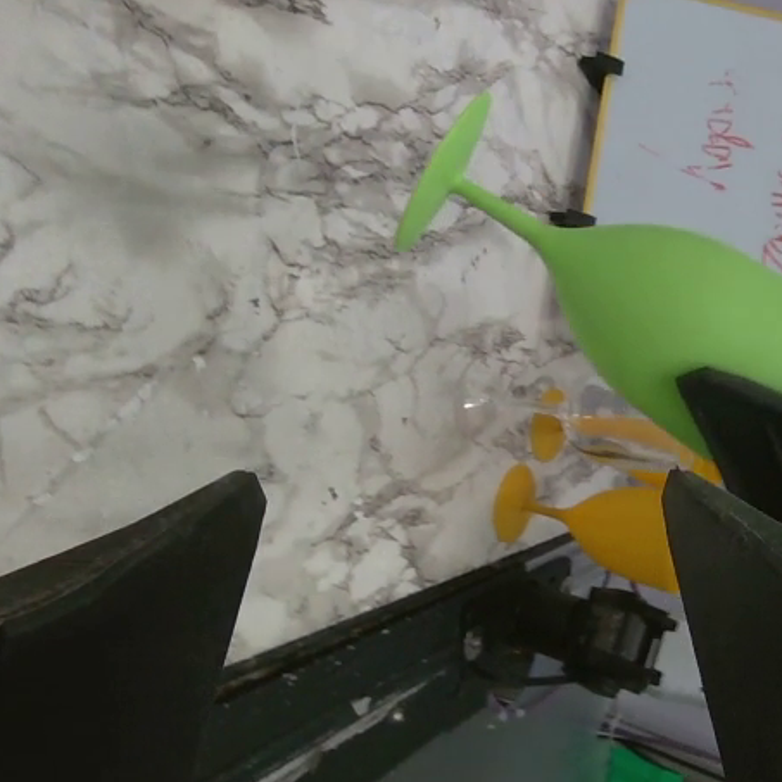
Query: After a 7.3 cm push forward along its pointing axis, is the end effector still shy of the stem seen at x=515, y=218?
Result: Yes.
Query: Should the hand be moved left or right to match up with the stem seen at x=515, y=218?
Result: Right, judging by the image.
